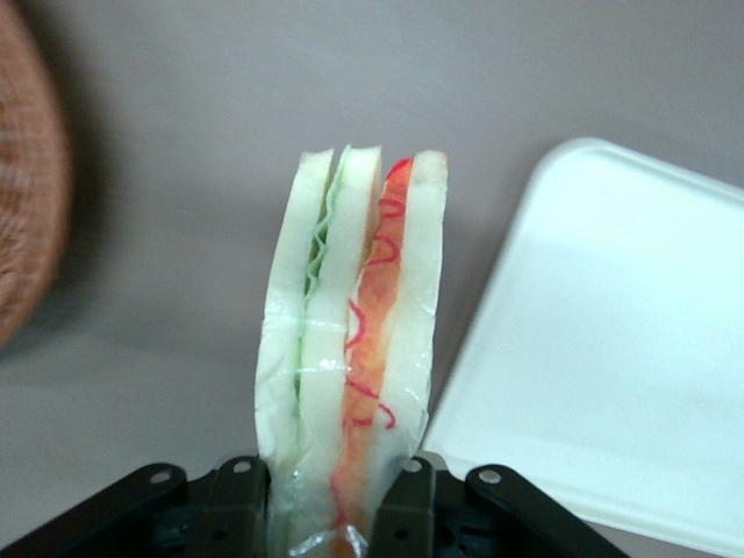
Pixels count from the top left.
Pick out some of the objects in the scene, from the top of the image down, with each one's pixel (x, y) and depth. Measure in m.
- brown wicker basket: [35, 180]; 0.238 m
- white tray: [600, 362]; 0.324 m

